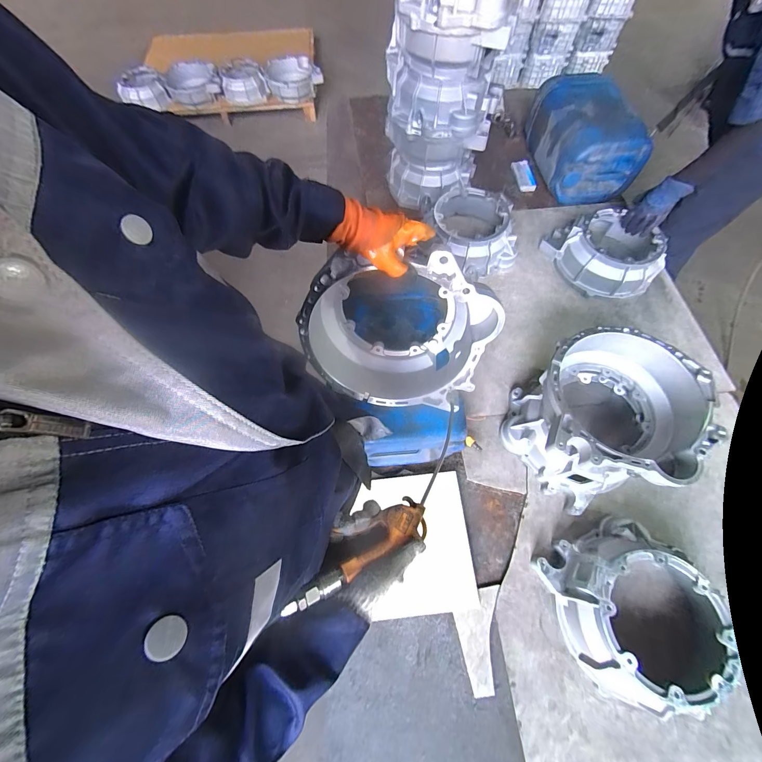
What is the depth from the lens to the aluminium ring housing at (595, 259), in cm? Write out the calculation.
Edge pixels: (539, 247), (666, 247)
Physical size across the view ≈ 41.6 cm
Apparent size = 666 − 539 = 127 px
Focal length ≈ 330 px
Depth = focal length × physical size ÷ apparent size = 330 × 41.6 ÷ 127 = 108.1 cm
